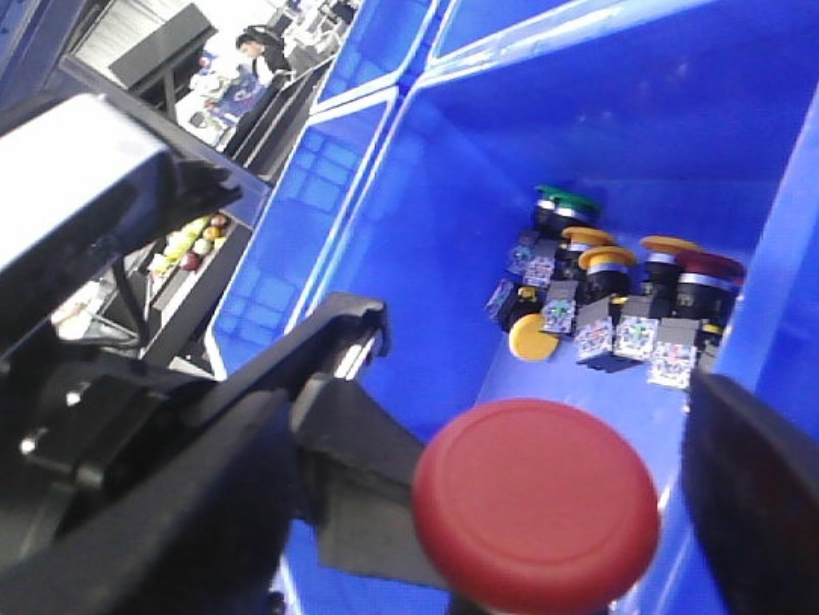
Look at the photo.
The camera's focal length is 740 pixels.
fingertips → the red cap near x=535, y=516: 0.025 m.
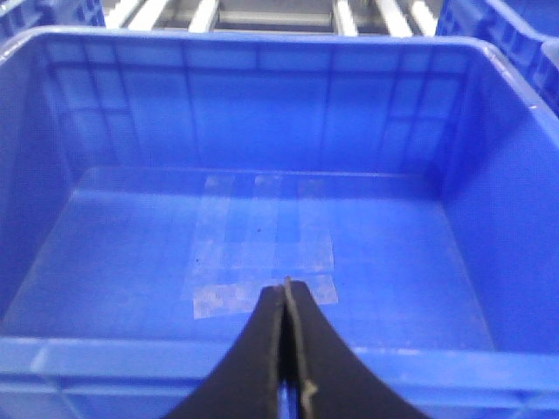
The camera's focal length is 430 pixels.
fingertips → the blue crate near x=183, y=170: 0.401 m.
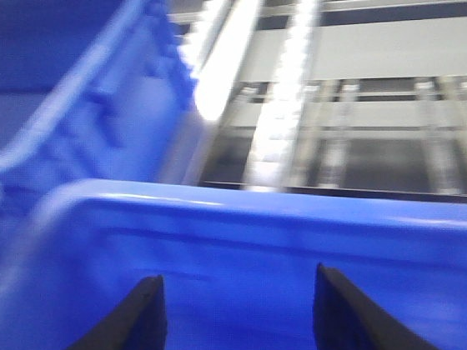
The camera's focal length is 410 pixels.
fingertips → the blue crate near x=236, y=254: 0.126 m.
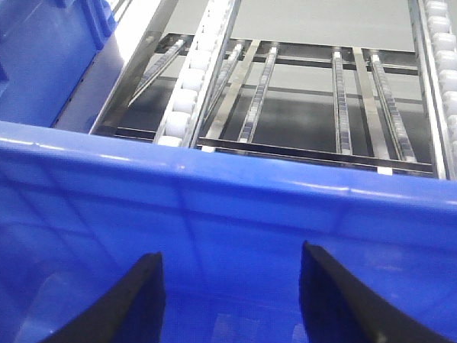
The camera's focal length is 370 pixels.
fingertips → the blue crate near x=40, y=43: 0.324 m.
